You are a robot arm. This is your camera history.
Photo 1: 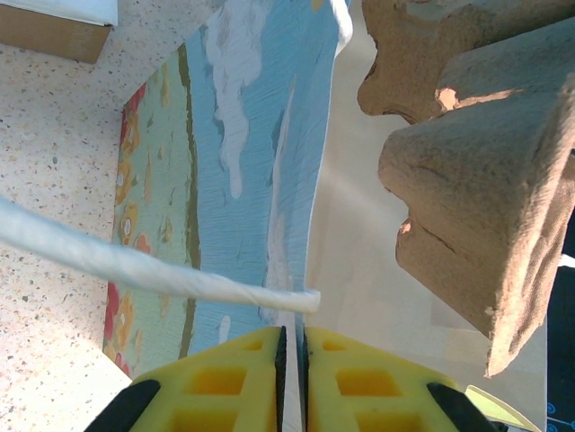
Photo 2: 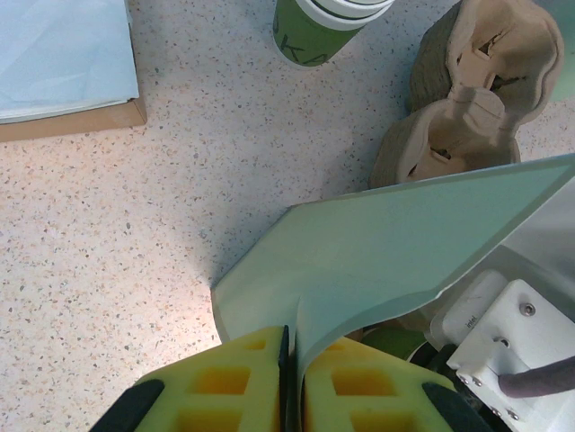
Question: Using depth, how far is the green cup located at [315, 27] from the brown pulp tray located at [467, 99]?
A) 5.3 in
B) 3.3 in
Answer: A

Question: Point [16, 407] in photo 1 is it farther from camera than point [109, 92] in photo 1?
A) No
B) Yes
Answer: A

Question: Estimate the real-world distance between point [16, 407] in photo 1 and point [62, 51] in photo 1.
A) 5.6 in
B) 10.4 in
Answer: B

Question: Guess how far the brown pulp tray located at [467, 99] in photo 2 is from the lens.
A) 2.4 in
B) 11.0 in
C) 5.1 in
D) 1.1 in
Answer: B

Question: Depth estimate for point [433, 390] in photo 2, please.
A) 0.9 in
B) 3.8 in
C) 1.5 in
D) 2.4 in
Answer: D

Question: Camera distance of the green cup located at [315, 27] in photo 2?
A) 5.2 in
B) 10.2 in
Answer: B

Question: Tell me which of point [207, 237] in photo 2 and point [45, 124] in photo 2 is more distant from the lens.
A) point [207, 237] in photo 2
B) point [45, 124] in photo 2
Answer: A

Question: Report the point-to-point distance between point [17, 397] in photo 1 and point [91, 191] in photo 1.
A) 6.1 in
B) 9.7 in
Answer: A

